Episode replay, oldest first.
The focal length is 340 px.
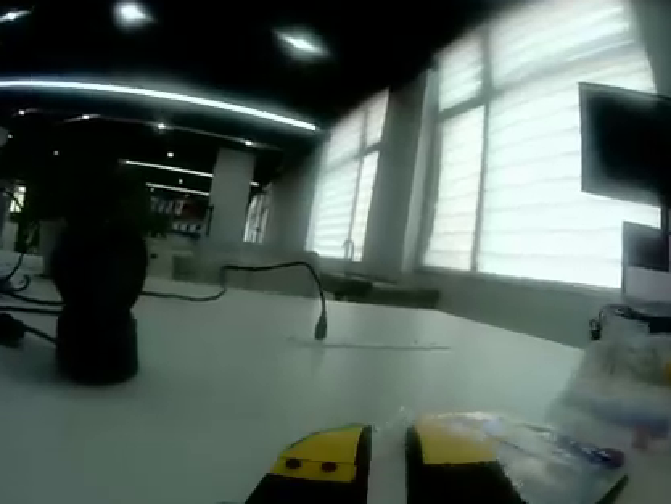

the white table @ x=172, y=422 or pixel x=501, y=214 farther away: Pixel x=501, y=214
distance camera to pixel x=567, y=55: 1.3 m
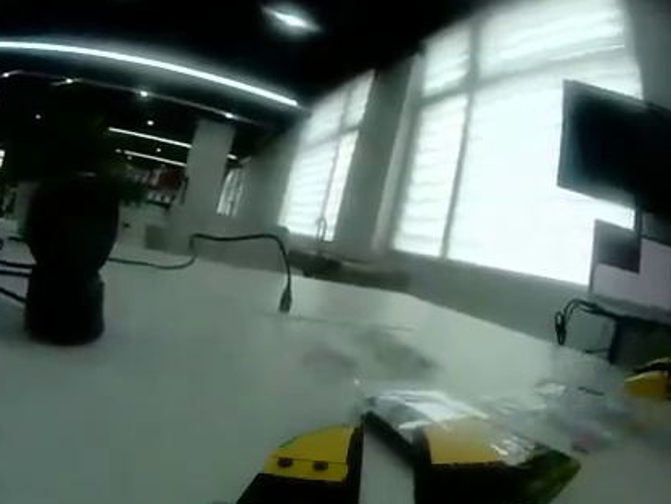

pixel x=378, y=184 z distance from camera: 2.5 m
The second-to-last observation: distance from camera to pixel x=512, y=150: 1.7 m
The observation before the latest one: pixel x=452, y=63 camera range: 2.3 m
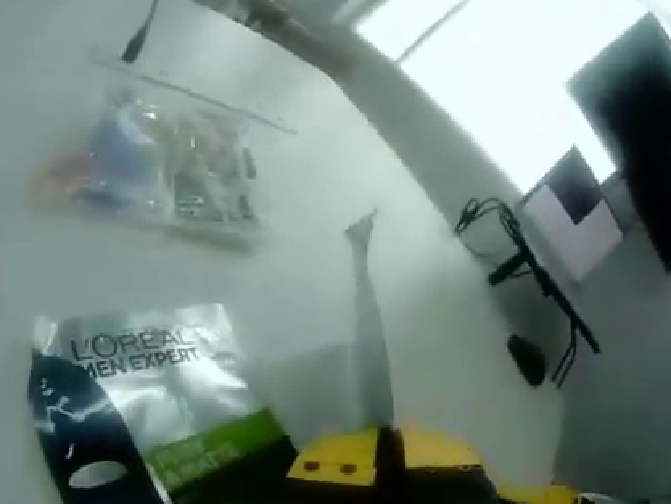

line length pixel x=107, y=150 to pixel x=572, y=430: 0.8 m
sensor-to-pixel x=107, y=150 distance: 0.2 m
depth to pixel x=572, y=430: 0.5 m
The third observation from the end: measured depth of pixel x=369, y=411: 0.3 m
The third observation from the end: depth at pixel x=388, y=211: 2.8 m
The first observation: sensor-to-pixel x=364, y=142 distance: 3.5 m
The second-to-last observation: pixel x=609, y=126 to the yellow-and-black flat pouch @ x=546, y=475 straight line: 1.0 m
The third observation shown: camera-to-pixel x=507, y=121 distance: 1.2 m
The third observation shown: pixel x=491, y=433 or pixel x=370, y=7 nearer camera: Pixel x=491, y=433
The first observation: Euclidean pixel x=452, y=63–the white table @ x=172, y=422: 2.8 m
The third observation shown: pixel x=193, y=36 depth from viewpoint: 0.5 m
